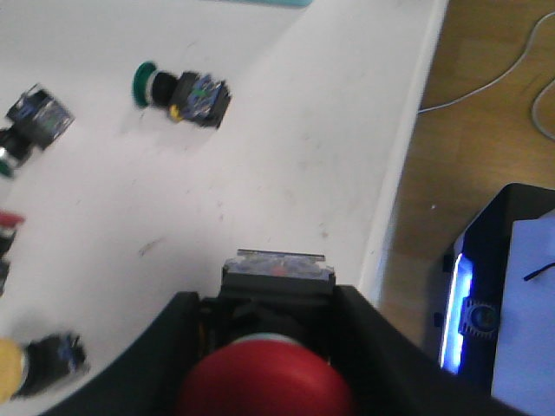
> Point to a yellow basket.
yellow basket not found
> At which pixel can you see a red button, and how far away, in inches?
264,385, 2.8 in
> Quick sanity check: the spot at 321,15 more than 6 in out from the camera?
yep
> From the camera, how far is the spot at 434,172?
around 42.8 in
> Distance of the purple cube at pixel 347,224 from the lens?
not visible
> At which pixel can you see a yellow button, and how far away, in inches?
30,368, 10.8 in
